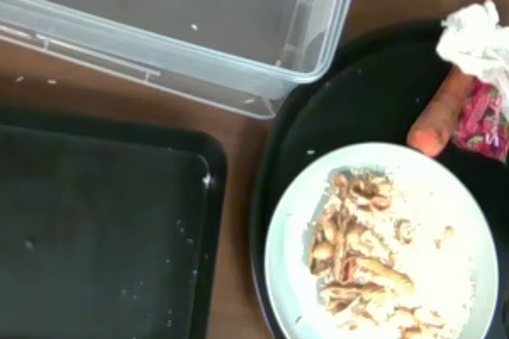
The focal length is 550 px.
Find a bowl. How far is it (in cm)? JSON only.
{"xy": [416, 172], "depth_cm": 44.8}
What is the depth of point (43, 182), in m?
0.419
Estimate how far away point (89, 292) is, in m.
0.404
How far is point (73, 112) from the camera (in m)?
0.439
